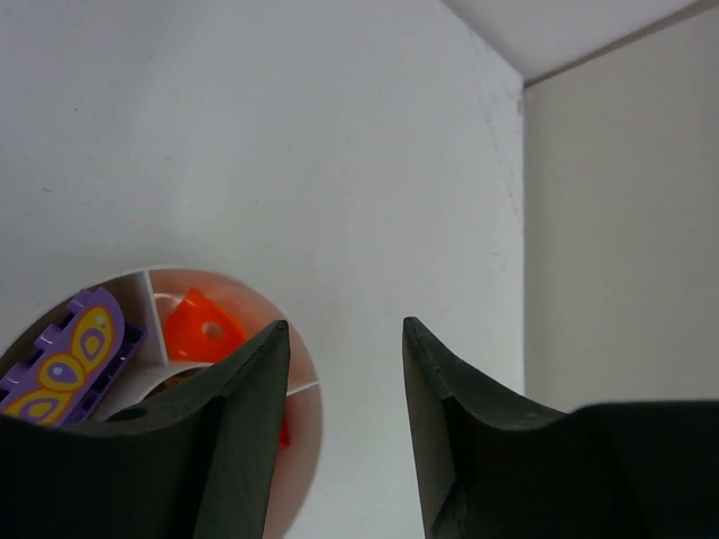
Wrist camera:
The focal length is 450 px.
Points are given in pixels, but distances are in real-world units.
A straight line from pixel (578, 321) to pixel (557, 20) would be 38cm long.
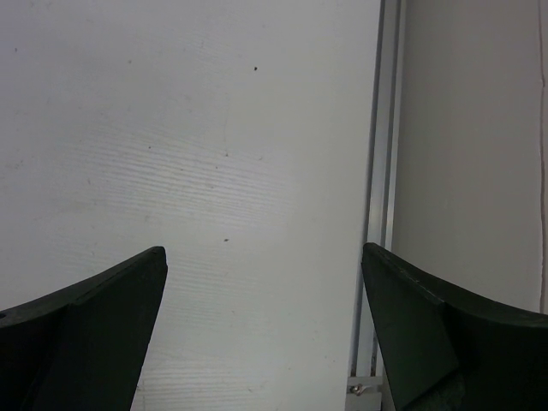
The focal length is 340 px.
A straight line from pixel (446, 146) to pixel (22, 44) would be 45cm long.
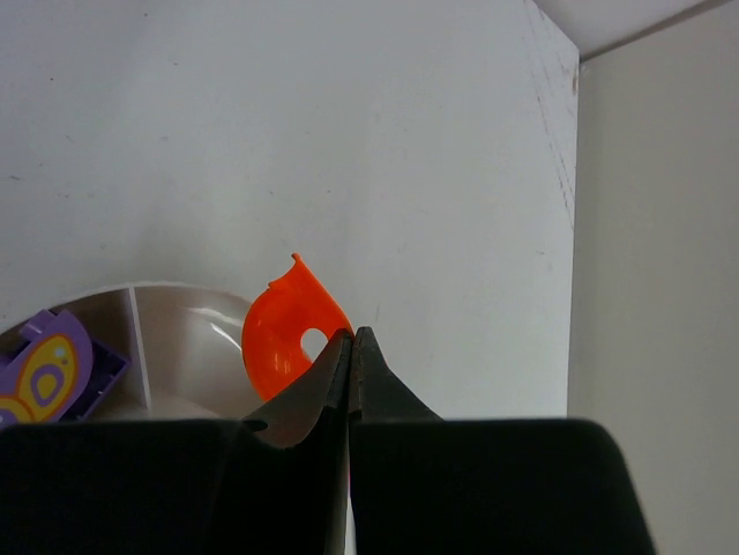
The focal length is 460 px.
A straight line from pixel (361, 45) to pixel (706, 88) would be 39cm long.
